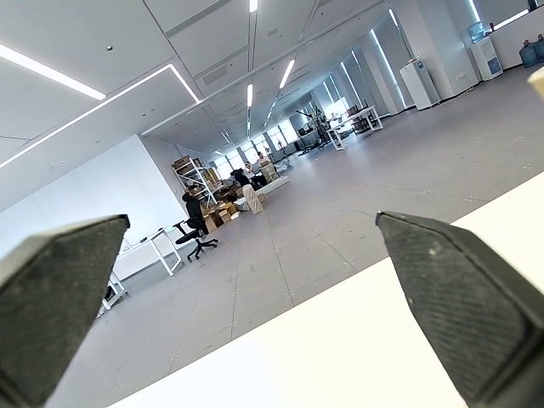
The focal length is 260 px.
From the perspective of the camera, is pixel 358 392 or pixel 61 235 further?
pixel 358 392

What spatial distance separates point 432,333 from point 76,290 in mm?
96

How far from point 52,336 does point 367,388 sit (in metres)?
0.300

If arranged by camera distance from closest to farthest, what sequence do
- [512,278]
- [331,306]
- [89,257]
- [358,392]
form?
[512,278], [89,257], [358,392], [331,306]

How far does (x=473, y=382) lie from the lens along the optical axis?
5.6 cm

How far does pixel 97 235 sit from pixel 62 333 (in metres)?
0.026

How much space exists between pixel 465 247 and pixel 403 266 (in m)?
0.024

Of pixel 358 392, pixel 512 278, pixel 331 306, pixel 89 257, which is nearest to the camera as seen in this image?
pixel 512 278

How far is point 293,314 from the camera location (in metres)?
0.455

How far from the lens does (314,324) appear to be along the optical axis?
1.326 ft

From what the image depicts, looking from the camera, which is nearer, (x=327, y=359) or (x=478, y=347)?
(x=478, y=347)

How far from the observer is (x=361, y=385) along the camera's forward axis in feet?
0.906

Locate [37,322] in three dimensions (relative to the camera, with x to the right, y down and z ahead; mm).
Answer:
(-52, 24, 57)

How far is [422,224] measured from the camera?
0.070m

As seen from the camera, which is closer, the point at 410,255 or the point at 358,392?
the point at 410,255

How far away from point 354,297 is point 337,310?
3.6 centimetres

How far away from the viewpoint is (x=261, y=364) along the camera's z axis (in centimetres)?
38.2

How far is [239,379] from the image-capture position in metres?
0.376

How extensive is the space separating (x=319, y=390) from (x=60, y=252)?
1.046 feet

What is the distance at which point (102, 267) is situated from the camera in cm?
7.9

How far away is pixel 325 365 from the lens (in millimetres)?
323

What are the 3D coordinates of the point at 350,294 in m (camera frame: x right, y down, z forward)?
(0.132, 0.132, 0.427)

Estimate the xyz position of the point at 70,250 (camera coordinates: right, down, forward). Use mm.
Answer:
(-51, 9, 66)
